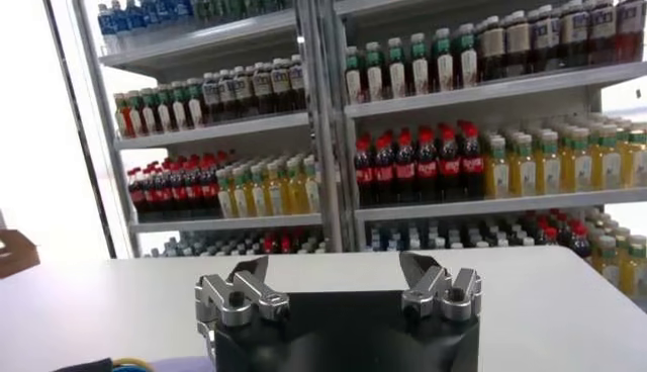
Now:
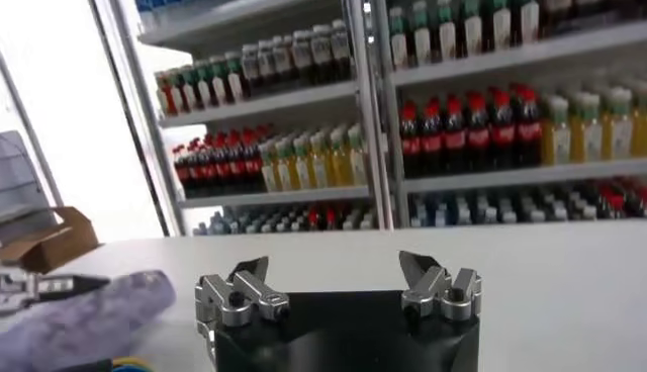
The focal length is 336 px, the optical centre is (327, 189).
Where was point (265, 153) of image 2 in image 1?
[222, 178]
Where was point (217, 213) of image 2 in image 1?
[172, 239]
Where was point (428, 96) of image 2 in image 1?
[383, 129]
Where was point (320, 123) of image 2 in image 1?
[278, 151]
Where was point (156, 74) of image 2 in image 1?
[115, 95]
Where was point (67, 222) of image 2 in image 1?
[8, 247]
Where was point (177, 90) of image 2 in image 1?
[136, 112]
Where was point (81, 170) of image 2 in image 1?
[30, 191]
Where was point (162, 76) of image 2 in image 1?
[122, 98]
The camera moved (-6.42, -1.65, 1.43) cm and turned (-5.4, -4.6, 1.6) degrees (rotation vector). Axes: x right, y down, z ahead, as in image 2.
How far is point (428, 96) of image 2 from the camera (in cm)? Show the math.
Same point in image 1: (383, 129)
Lens distortion: small
With the camera's turn undone = (383, 129) rotated by (5.4, 4.6, -1.6) degrees = (411, 92)
Disparity in x = 411 - 428 = -17 px
Pixels from centre = 411 - 327 = 84 px
Depth = (focal length * move right - pixels from centre * move ahead) / disparity = (336 * (-6.42) - 84 * 1.43) / (-17) = (-2157.12 - 120.12) / (-17) = -2277.24 / (-17) = 134.0 cm
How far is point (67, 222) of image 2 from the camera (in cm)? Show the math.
Same point in image 1: (8, 247)
Lens distortion: small
With the camera's turn undone = (8, 247) rotated by (5.4, 4.6, -1.6) degrees = (60, 220)
Disparity in x = 60 - 67 = -7 px, too small to triangulate
Estimated depth ~ 263.3 cm
